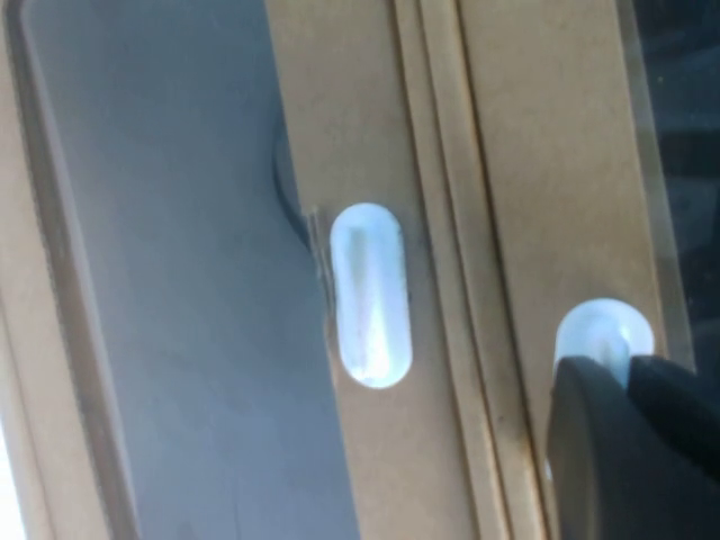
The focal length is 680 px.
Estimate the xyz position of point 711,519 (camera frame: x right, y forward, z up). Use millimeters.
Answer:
(36, 68, -24)

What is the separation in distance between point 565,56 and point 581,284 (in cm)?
4.0

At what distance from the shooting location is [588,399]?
96 millimetres

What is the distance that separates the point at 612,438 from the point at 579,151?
55 mm

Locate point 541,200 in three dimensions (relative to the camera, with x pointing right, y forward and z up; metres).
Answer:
(0.034, 0.122, 0.014)

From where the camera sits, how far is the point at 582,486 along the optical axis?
0.07 meters

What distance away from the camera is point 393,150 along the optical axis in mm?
130

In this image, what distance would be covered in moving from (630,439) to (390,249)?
0.191 feet

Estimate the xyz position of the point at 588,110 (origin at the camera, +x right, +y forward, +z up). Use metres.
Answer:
(0.041, 0.118, 0.029)

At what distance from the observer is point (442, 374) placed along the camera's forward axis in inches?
5.16

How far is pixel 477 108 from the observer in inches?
4.88

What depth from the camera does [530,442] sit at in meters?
0.13

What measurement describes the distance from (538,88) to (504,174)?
0.02m

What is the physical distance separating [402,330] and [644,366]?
43 mm

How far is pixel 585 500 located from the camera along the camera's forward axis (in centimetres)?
7.1

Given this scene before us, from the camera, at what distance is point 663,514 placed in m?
0.07

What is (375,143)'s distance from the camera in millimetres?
131
